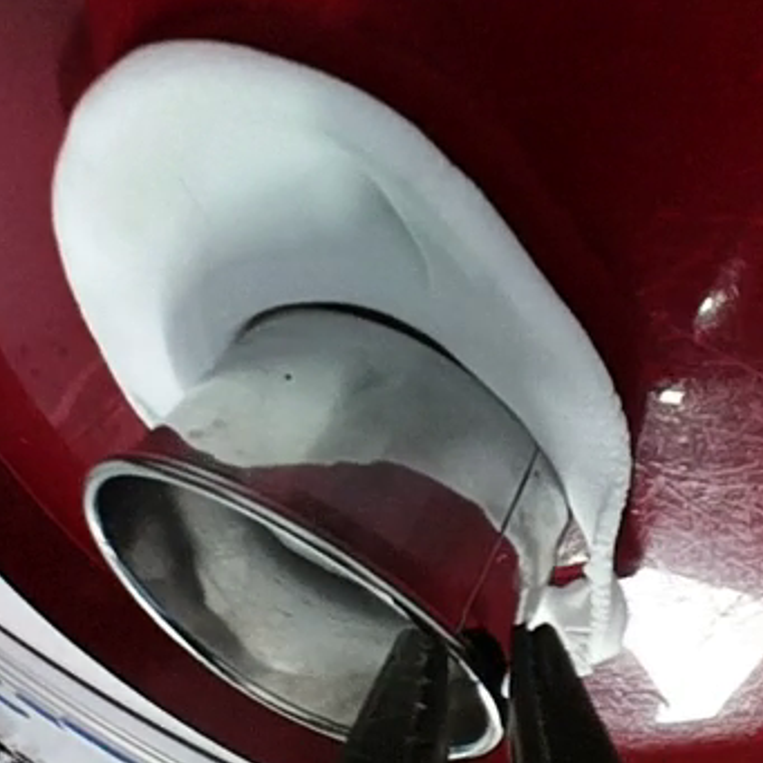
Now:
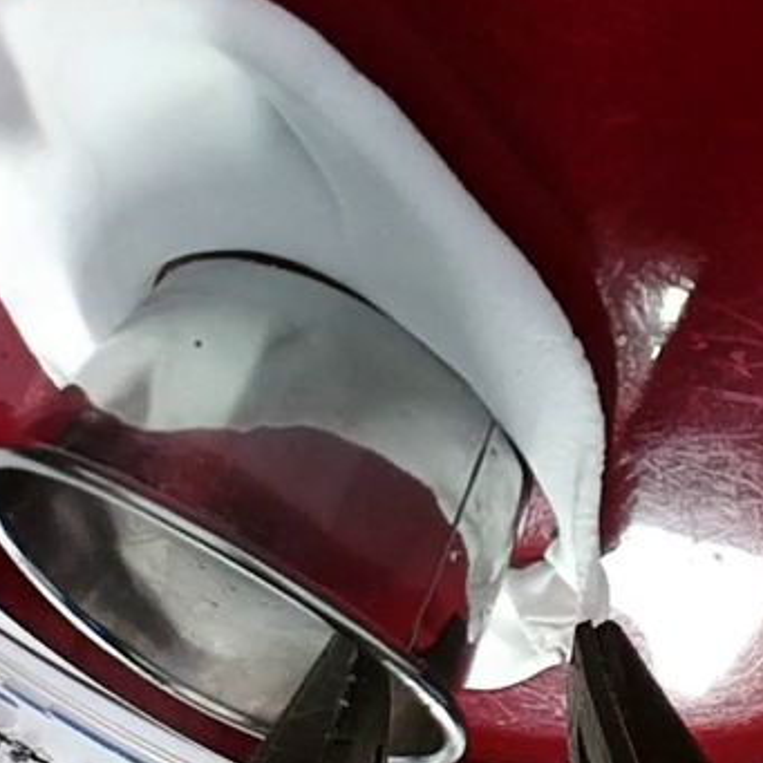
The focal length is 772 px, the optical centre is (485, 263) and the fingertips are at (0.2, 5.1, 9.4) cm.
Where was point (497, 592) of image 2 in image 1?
[542, 601]
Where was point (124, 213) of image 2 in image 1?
[225, 267]
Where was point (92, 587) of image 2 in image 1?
[177, 594]
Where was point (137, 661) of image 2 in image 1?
[214, 661]
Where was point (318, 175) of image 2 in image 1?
[411, 244]
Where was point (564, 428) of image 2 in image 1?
[598, 467]
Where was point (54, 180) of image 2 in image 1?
[162, 236]
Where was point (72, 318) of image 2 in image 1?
[162, 358]
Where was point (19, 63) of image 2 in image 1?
[143, 135]
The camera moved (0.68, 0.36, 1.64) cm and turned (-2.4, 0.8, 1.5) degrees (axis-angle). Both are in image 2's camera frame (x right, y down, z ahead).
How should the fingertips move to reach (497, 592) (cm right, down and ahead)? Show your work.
In image 1: (542, 601)
Lens distortion: too large to triangulate
Depth ≈ 9.1 cm
Right of the camera ≈ 0.1 cm
Down from the camera ≈ 4.1 cm
Offset = (right, down, depth) - fingertips = (0.1, 4.1, 9.1) - (0.2, 5.1, 9.4) = (-0.1, -1.0, -0.3) cm
Would closing now pinch that exact spot? maybe
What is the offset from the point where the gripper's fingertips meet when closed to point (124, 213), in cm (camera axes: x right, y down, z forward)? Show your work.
In image 1: (225, 267)
Lens distortion: too large to triangulate
Depth ≈ 9.3 cm
Right of the camera ≈ -4.7 cm
Down from the camera ≈ -0.7 cm
Offset = (right, down, depth) - fingertips = (-4.7, -0.7, 9.3) - (0.2, 5.1, 9.4) = (-4.9, -5.8, -0.1) cm
Would closing now pinch that exact spot? no
